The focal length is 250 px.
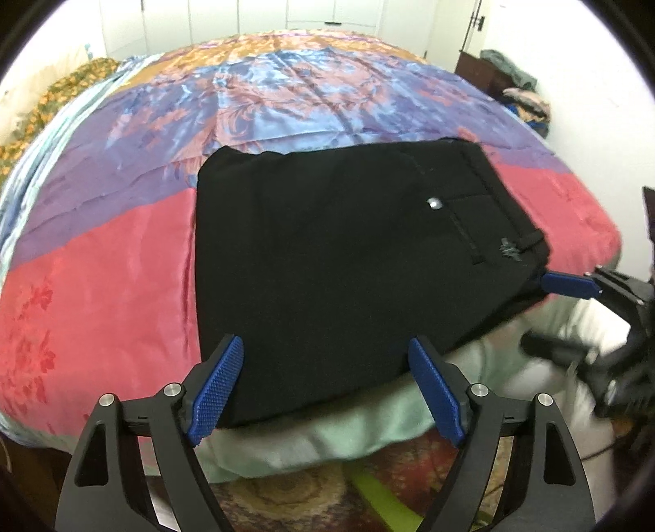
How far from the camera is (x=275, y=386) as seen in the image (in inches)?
4.59

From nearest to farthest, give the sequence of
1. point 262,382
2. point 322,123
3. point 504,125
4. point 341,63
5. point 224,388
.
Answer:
point 224,388 → point 262,382 → point 322,123 → point 504,125 → point 341,63

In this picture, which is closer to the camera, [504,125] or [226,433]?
[226,433]

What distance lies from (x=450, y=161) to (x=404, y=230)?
0.114 meters

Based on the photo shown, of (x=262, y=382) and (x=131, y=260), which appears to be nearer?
(x=262, y=382)

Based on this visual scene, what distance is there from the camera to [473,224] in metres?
0.176

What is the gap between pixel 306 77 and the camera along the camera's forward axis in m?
0.436

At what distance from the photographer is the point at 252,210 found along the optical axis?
18.0 centimetres

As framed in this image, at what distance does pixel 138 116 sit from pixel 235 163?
0.414 m

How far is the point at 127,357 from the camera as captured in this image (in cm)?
14.4

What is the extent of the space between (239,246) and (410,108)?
430 mm

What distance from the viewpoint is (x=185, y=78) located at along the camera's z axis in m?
0.467

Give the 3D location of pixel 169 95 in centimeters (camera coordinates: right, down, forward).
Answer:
(-37.0, -41.5, 40.1)

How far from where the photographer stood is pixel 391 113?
0.371 metres

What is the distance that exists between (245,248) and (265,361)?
0.254ft

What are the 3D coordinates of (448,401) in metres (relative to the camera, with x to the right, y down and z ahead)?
(0.040, 0.043, 0.068)

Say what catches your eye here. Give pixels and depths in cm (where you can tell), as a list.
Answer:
- pale green sheet [328,434]: 13.6 cm
- dark cabinet [479,72]
- shiny bedspread [102,266]
- patterned rug [287,503]

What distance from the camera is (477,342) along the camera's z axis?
16.4 centimetres
